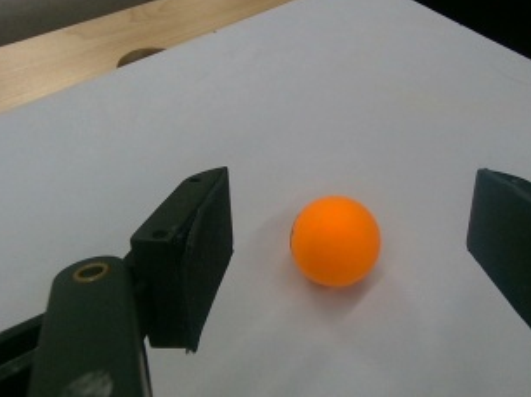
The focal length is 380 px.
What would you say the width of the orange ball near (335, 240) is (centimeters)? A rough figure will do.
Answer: 4
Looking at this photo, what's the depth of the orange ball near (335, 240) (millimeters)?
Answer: 155
